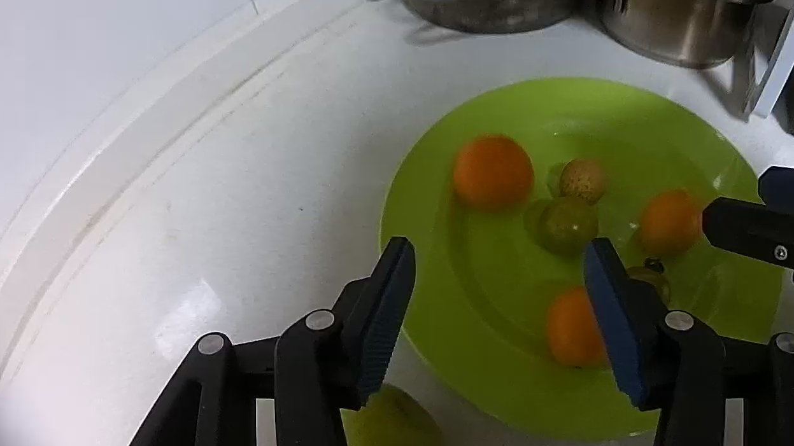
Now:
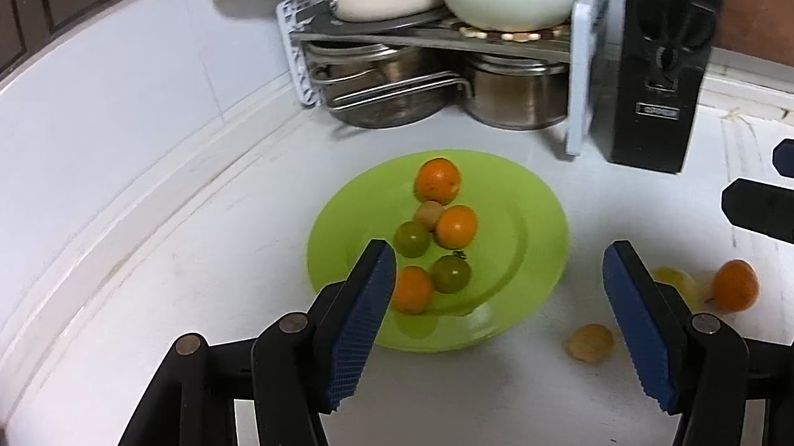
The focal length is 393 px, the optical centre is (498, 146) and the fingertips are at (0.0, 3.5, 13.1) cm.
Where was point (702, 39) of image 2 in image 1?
out of view
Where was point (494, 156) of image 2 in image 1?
[659, 97]
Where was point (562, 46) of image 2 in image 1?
out of view
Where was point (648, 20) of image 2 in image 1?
out of view
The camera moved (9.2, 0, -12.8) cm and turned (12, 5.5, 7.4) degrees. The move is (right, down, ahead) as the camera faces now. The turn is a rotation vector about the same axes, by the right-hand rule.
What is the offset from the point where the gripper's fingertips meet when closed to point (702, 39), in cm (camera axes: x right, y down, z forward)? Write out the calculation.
Match in image 1: out of view, so can't triangulate
Depth by eye ≈ 29.1 cm
Right of the camera ≈ 17.2 cm
Down from the camera ≈ -9.0 cm
Offset = (right, down, depth) − fingertips = (17.2, -9.0, 29.1) − (0.0, 3.5, 13.1) = (17.2, -12.5, 16.0) cm
Between the fingers? no
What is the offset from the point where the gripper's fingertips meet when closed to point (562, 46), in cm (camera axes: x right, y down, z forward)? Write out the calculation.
Match in image 1: out of view, so can't triangulate
Depth by eye ≈ 35.1 cm
Right of the camera ≈ 5.9 cm
Down from the camera ≈ -9.2 cm
Offset = (right, down, depth) − fingertips = (5.9, -9.2, 35.1) − (0.0, 3.5, 13.1) = (5.9, -12.7, 22.0) cm
Between the fingers? no
